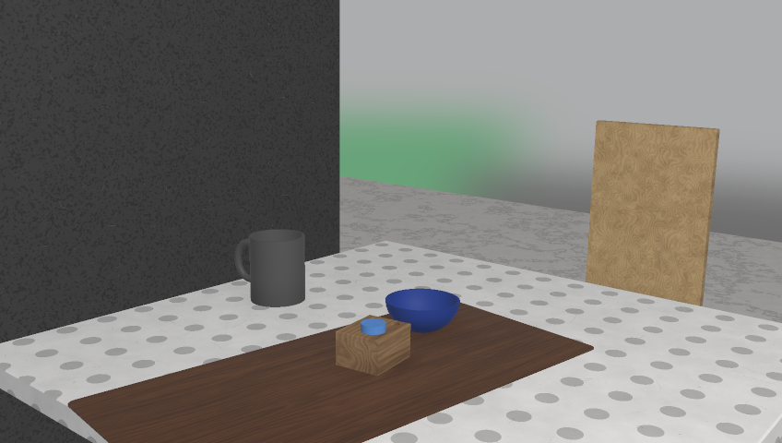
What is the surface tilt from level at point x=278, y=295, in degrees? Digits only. 90
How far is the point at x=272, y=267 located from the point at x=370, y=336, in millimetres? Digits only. 267
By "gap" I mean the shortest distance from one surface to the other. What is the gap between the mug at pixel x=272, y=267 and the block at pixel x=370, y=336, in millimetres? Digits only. 195
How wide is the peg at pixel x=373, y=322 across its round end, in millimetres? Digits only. 29
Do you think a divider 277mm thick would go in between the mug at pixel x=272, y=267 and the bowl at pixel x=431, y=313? no
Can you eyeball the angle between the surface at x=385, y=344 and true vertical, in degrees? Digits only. 0
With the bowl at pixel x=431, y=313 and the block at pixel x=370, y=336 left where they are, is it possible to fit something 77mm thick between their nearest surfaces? no
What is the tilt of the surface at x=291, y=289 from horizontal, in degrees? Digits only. 90
